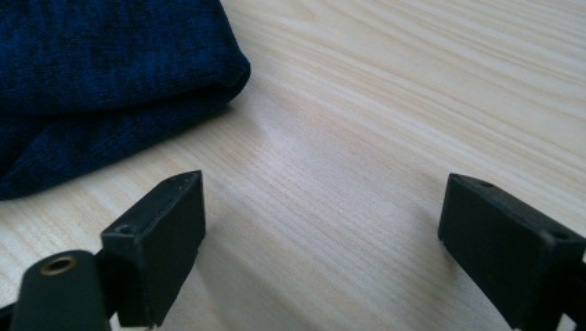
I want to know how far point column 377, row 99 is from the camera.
Approximately 13.3 centimeters.
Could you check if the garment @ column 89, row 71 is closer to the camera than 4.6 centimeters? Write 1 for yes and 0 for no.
0
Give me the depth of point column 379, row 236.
Point column 379, row 236 sits about 10.4 centimeters away.
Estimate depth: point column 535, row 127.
Approximately 12.6 centimeters.
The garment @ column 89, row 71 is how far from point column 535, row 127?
Straight line: 18.1 centimeters.
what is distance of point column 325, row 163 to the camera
Point column 325, row 163 sits about 11.7 centimeters away.
